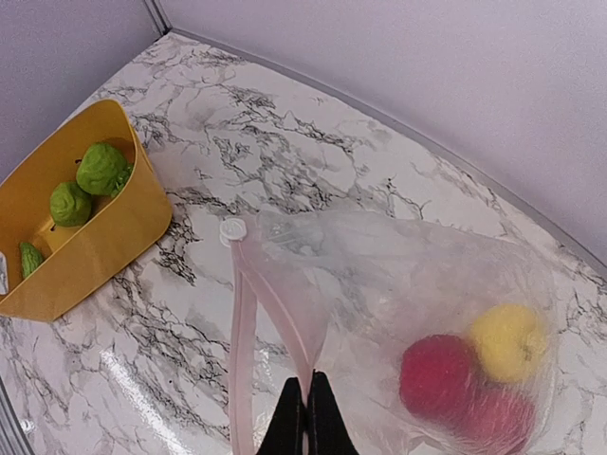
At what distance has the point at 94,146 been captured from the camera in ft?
1.28

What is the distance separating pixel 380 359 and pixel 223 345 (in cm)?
16.5

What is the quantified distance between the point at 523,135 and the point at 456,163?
0.329ft

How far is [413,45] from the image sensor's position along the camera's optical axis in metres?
0.32

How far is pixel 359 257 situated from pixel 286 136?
7.82 inches

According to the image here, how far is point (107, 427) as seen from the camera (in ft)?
0.98

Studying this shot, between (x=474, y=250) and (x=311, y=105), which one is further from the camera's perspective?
(x=311, y=105)

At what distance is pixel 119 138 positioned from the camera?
0.43m

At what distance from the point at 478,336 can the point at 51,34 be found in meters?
0.91

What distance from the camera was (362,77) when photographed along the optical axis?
0.42 metres

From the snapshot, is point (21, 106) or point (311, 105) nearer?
point (311, 105)

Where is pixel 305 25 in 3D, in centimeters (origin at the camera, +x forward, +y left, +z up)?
(41.1, -1.5, 28.7)

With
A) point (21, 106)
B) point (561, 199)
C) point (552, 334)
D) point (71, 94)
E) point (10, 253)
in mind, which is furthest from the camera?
point (71, 94)

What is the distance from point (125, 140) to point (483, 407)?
0.56 m

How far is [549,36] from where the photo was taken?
0.19 m

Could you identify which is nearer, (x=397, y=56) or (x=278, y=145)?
(x=397, y=56)

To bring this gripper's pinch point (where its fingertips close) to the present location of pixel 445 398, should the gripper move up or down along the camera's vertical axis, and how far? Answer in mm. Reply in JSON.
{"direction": "down", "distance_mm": 95}

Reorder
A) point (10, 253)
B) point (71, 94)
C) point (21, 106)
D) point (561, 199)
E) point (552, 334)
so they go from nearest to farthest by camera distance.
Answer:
point (552, 334) < point (561, 199) < point (10, 253) < point (21, 106) < point (71, 94)

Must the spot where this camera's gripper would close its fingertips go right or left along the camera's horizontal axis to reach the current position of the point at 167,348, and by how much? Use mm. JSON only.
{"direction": "left", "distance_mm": 147}

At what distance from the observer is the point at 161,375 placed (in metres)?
0.32

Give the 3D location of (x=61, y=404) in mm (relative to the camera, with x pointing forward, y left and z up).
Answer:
(317, 318, -243)

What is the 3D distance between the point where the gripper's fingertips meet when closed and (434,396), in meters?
0.20

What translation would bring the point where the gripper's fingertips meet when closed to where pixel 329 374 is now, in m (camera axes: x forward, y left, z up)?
(0.207, -0.032, -0.097)

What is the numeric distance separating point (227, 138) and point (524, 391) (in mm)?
488

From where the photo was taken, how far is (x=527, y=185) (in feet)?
1.09

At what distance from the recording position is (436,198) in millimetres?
363

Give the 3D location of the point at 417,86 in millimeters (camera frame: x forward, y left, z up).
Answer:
(362, -151, 171)
